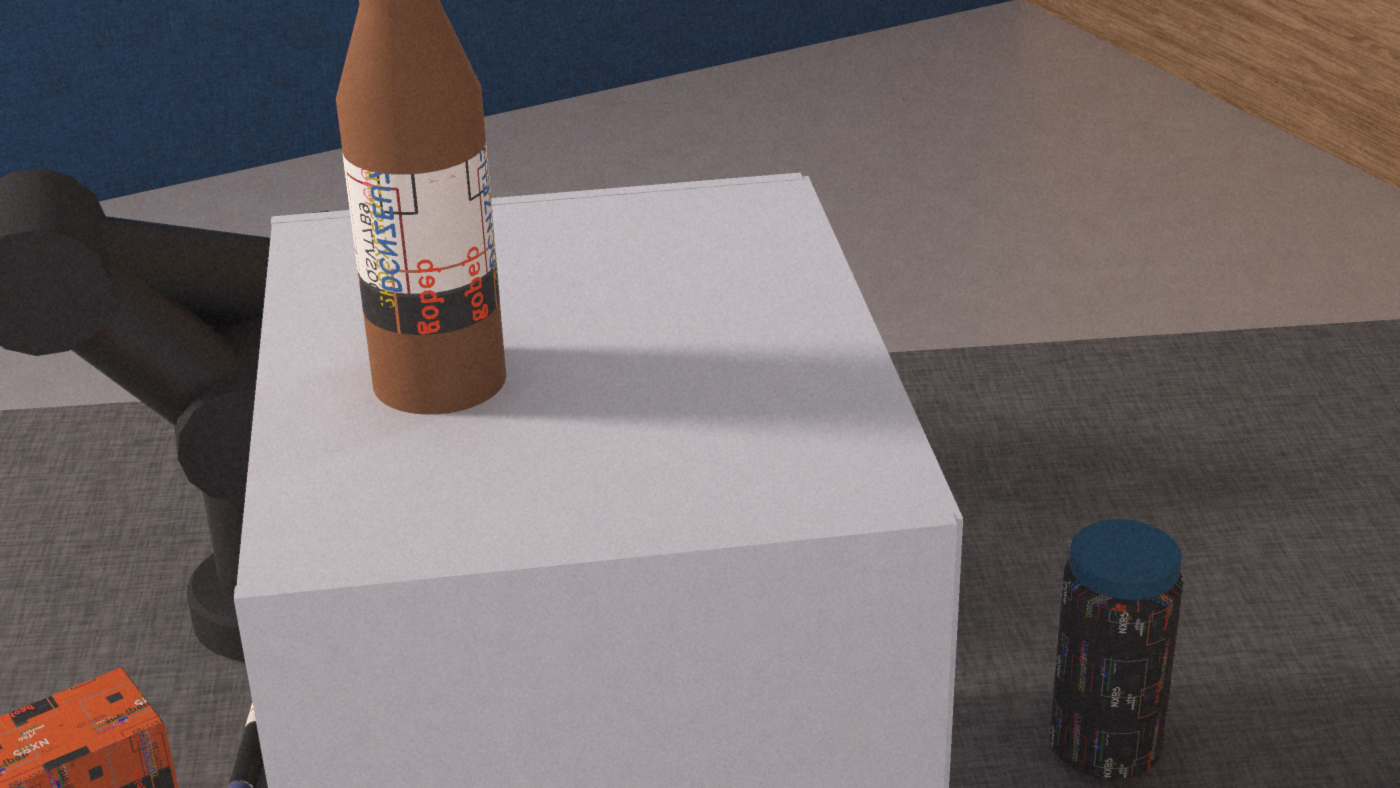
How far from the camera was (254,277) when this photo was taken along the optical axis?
126.9cm

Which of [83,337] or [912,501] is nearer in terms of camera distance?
[912,501]

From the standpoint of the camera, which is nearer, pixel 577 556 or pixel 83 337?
pixel 577 556

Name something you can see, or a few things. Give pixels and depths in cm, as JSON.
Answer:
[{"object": "jar", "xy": [1116, 648], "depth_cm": 113.3}]

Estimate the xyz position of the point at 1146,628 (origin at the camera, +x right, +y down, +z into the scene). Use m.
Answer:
(0.253, 0.133, 1.126)

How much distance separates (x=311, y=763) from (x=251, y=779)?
0.41 m

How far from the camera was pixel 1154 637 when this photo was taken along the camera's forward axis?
3.713 feet

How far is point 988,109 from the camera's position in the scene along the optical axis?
14.110 feet

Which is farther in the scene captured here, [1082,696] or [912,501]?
[1082,696]

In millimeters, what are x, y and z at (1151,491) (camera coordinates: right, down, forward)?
(331, 71, 1453)

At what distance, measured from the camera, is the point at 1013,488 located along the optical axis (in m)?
1.46

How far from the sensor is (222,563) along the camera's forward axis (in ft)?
4.26

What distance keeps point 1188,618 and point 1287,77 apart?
3.04 metres

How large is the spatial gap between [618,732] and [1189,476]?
0.77 m

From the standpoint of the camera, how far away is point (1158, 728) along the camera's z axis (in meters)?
1.18

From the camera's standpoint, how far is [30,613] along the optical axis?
1359 millimetres

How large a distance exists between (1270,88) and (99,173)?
95.25 inches

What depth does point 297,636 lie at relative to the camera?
0.77 m
